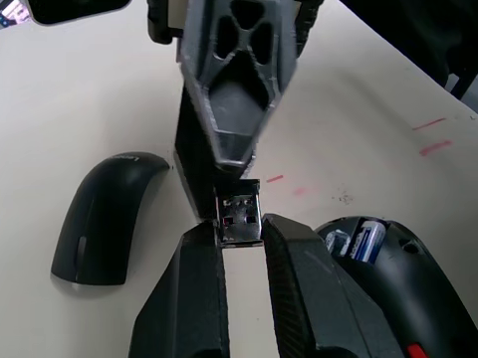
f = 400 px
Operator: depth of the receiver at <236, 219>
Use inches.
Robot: about 4.2 in
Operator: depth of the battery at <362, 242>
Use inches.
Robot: about 7.5 in
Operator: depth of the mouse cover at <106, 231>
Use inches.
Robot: about 9.9 in
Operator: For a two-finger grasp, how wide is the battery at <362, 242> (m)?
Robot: about 0.011 m
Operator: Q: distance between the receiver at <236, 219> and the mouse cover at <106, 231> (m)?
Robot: about 0.161 m
